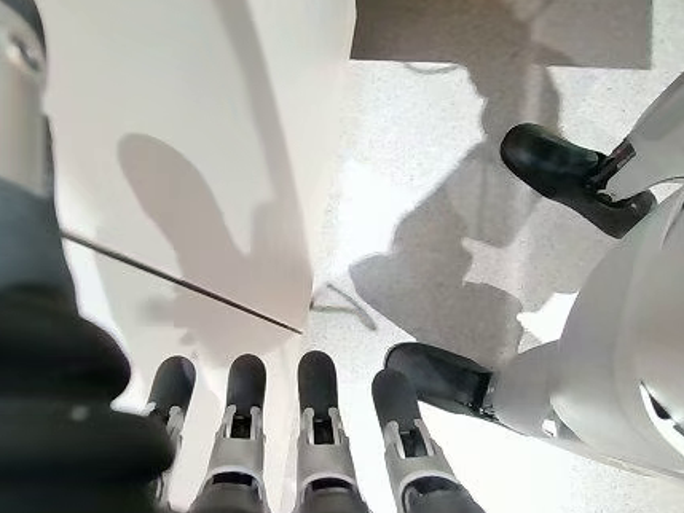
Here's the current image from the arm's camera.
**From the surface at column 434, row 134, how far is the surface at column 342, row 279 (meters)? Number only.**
0.221

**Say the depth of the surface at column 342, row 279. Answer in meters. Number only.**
0.619

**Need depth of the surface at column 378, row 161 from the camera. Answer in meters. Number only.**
0.653

